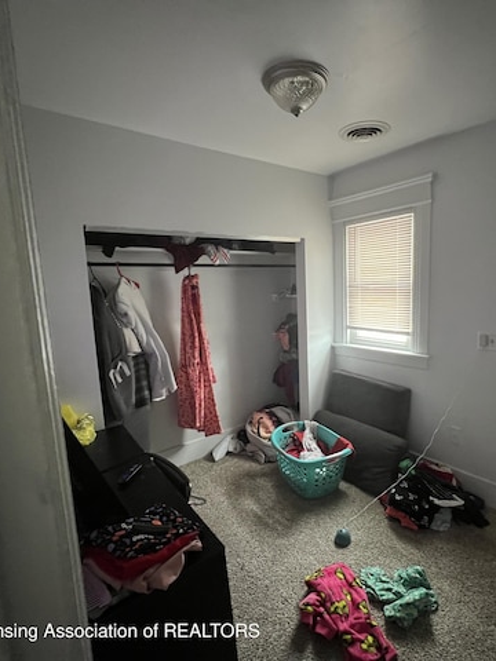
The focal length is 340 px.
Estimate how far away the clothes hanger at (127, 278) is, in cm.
242.0
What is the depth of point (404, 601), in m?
1.582
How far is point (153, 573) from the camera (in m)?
0.904
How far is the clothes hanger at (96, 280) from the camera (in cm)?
231.1
